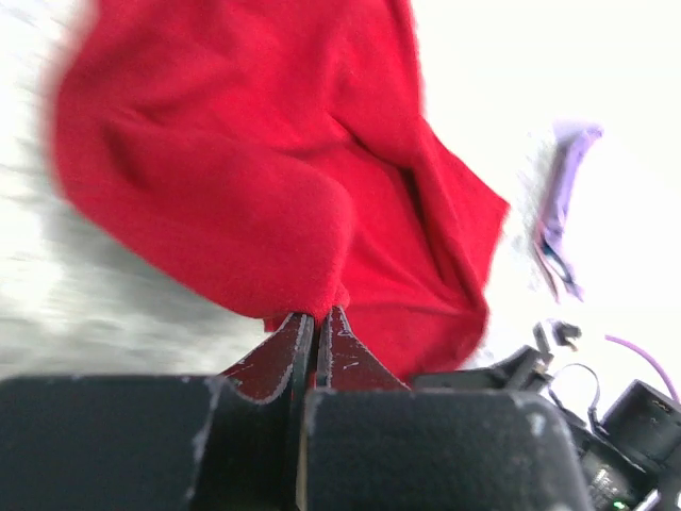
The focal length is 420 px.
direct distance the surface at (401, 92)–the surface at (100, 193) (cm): 22.8
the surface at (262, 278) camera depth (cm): 19.0
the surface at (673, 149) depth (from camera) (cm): 63.5
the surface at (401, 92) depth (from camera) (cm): 32.8
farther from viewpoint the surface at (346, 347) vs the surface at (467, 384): surface at (467, 384)
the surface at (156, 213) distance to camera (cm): 23.0
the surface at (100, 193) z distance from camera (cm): 22.3
